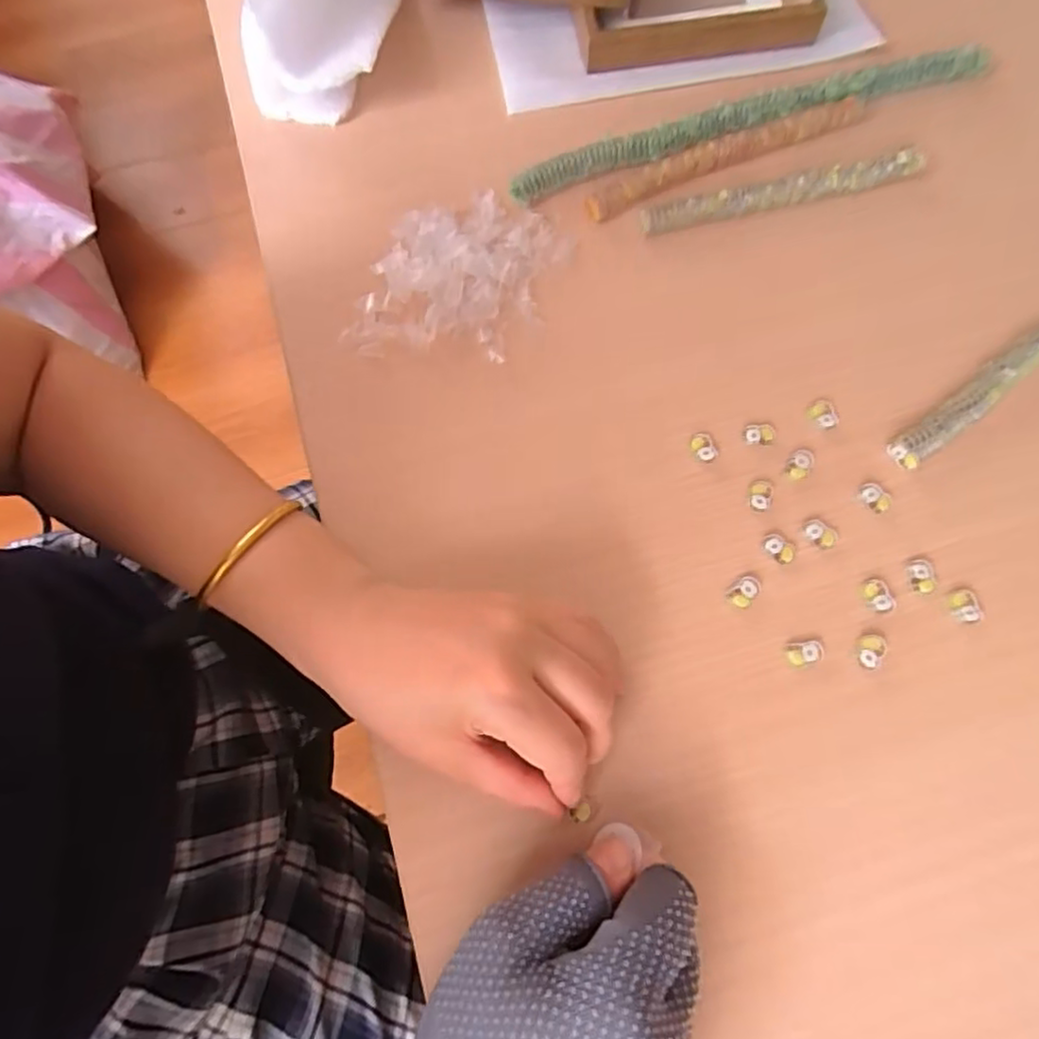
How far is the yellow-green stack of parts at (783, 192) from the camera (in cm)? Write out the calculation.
Endpoints: (641, 223), (926, 160)
Actual size ≈ 16.5 cm
Apparent size = sqrt((926 - 641)^2 + (223 - 160)^2) = 292 px
Focal length ≈ 650 px
Depth = focal length * actual size / apparent size = 650 * 16.5 / 292 = 36.7 cm
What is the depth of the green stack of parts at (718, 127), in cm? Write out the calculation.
Endpoints: (508, 188), (984, 52)
Actual size ≈ 29.6 cm
Apparent size = sqrt((984 - 508)^2 + (188 - 52)^2) = 495 px
Depth = focal length * actual size / apparent size = 650 * 29.6 / 495 = 38.9 cm
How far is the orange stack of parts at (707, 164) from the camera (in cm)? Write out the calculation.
Endpoints: (586, 209), (860, 100)
Actual size ≈ 17.1 cm
Apparent size = sqrt((860 - 586)^2 + (209 - 100)^2) = 295 px
Depth = focal length * actual size / apparent size = 650 * 17.1 / 295 = 37.7 cm
